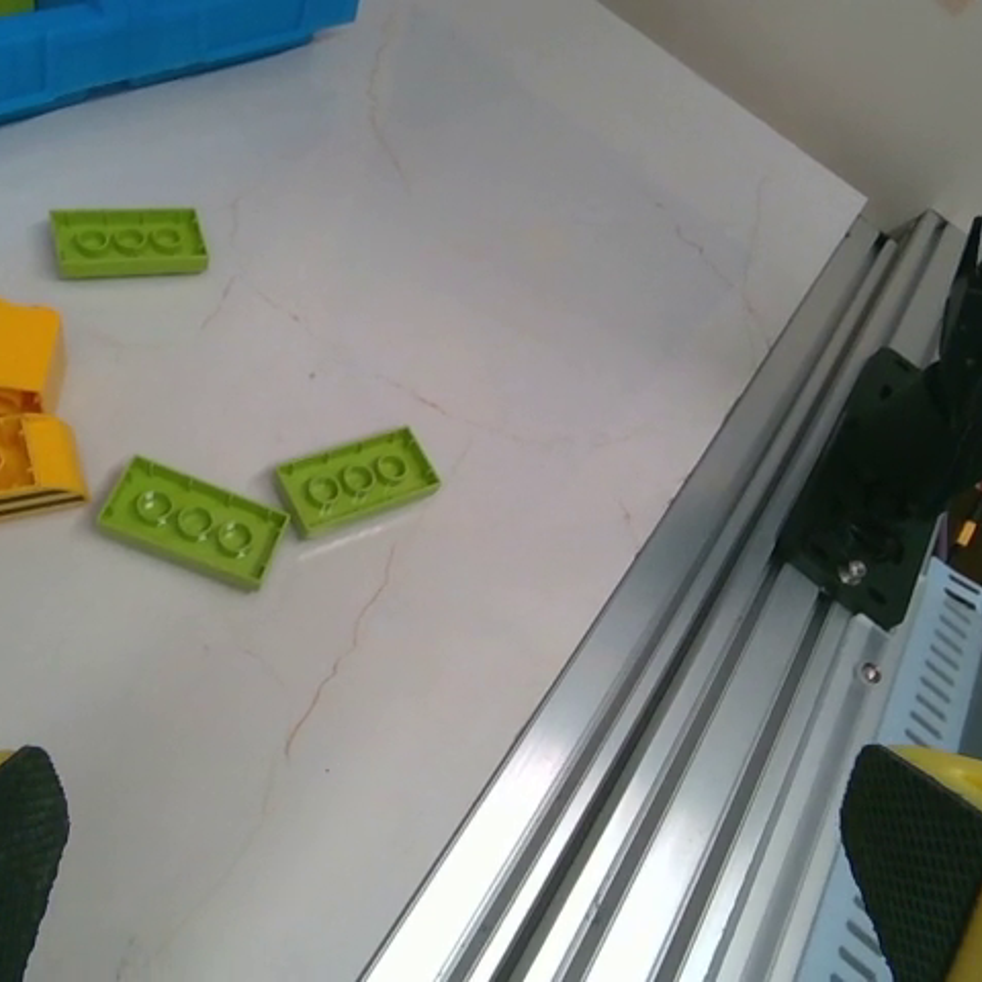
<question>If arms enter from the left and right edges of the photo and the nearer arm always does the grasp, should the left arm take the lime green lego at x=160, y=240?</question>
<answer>yes</answer>
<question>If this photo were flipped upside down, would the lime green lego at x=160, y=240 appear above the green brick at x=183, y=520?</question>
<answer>no</answer>
